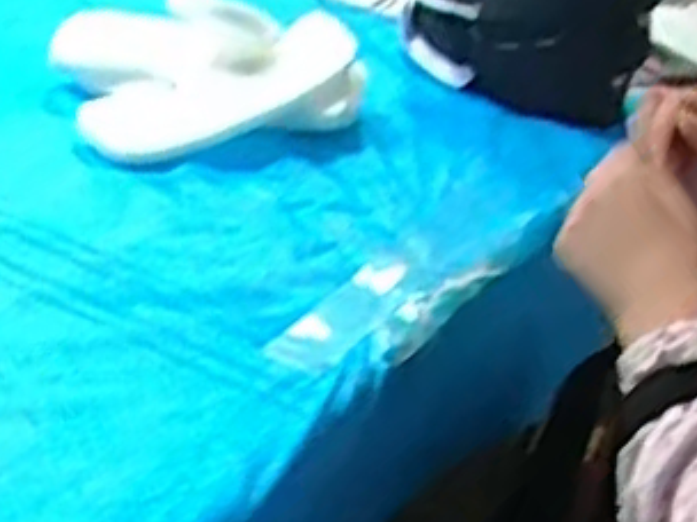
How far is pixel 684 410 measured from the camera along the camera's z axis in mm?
693

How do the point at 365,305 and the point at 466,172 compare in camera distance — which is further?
the point at 466,172

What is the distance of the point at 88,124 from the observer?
113.0 cm

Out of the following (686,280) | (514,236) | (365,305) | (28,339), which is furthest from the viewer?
(514,236)

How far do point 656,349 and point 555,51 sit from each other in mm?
490

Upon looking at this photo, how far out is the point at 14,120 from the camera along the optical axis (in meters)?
1.08

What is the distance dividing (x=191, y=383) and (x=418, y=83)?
0.53 m

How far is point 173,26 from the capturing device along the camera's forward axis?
1.11 m

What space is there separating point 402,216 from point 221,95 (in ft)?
0.62

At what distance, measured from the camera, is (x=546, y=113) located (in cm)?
120.2

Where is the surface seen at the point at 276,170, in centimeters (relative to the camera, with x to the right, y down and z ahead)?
(-5.7, -7.1, 107.6)

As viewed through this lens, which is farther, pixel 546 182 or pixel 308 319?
pixel 546 182

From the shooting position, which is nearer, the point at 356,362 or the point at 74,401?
the point at 74,401

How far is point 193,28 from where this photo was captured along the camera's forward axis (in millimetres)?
1110

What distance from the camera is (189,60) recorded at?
1.12m

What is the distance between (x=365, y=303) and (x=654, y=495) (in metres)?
0.30

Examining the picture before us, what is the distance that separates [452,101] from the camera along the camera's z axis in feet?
4.05

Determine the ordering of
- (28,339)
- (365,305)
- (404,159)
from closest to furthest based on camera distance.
(28,339), (365,305), (404,159)

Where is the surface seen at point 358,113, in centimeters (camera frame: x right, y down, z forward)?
(0.9, -12.4, 114.3)

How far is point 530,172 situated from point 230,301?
326 mm

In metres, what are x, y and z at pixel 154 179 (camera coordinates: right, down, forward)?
(-0.147, -0.062, 1.032)

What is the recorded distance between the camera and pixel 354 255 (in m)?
0.97

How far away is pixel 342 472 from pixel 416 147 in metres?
0.38
